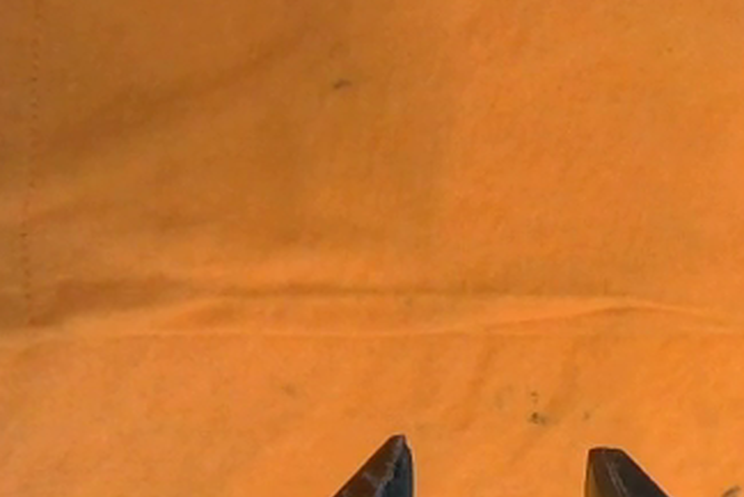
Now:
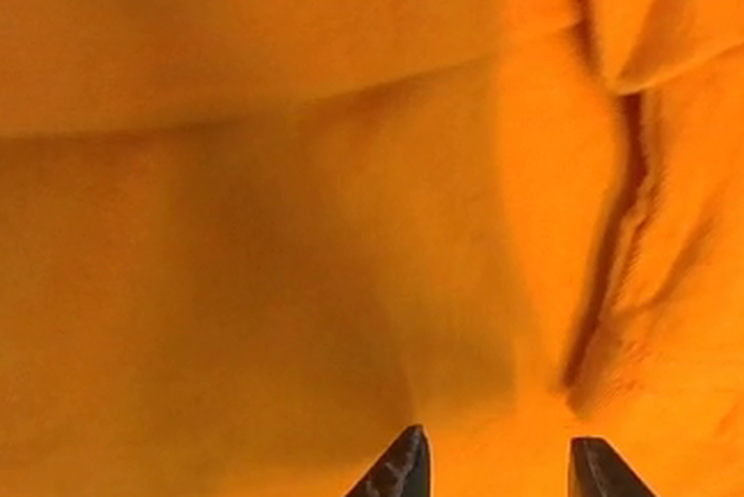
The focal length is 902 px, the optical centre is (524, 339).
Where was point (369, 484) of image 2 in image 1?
on the gripper
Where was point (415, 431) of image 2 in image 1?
on the gripper
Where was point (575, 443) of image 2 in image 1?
on the gripper
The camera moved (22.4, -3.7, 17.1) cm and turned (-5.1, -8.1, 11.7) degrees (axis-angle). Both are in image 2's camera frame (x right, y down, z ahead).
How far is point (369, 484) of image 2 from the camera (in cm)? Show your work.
In image 1: it moves with the camera, so can't triangulate
Estimated depth ≈ 11.9 cm
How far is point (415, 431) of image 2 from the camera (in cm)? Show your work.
In image 1: it moves with the camera, so can't triangulate
Estimated depth ≈ 14.7 cm
